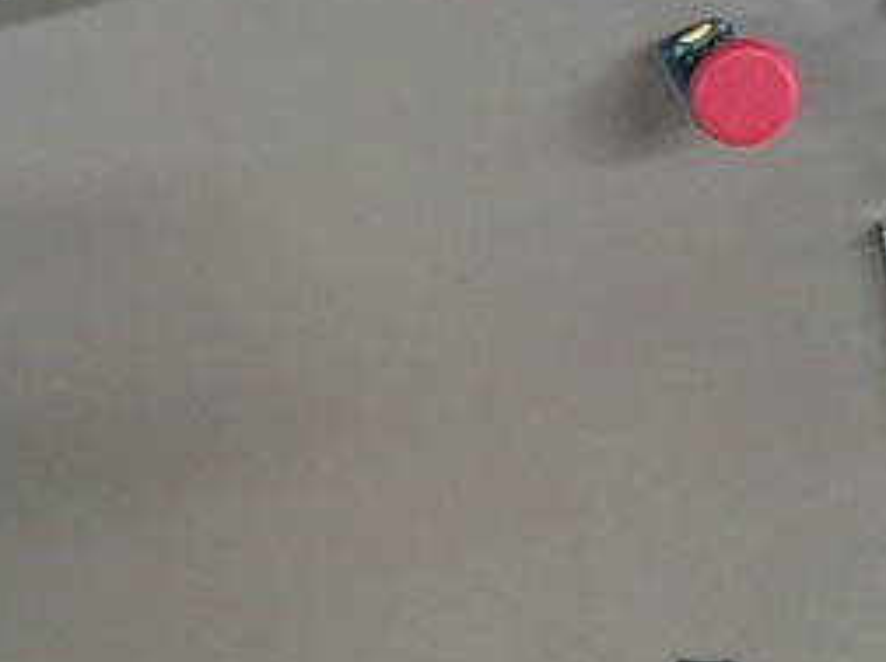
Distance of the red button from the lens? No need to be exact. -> ~19 inches
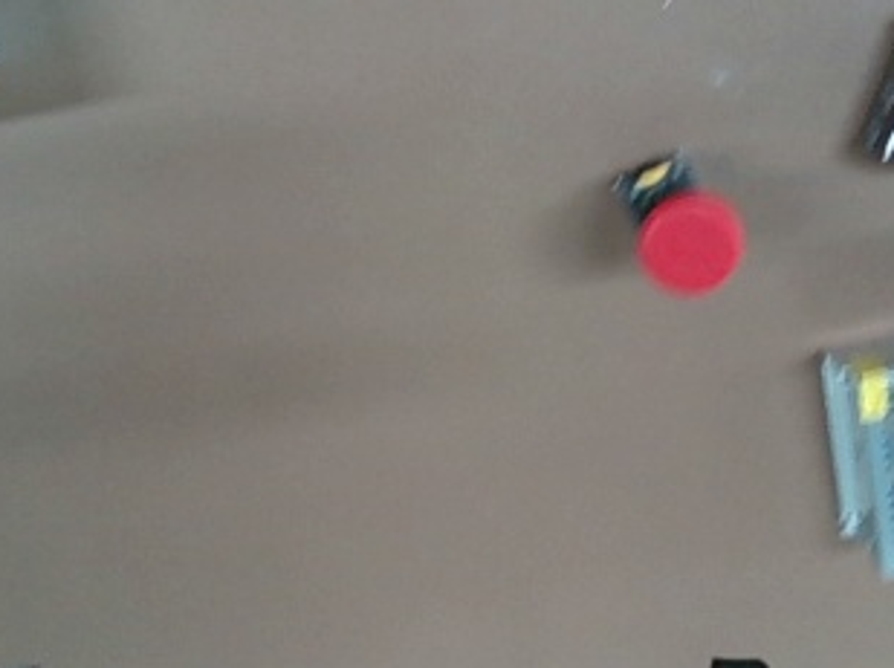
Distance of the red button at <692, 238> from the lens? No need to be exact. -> ~16 inches
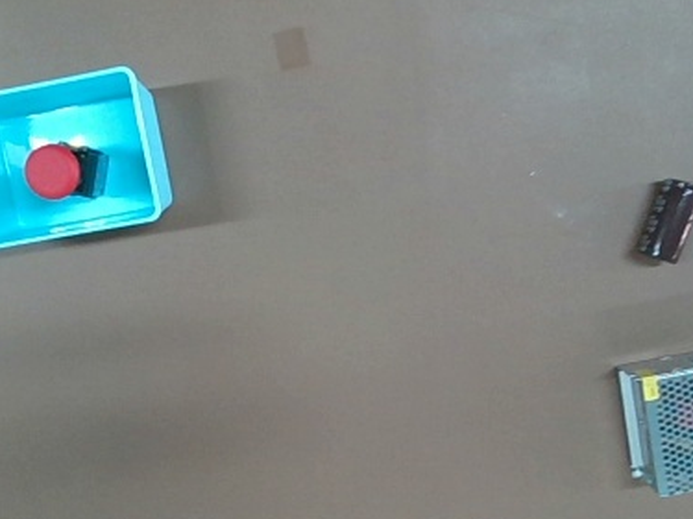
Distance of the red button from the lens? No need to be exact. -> ~19 inches
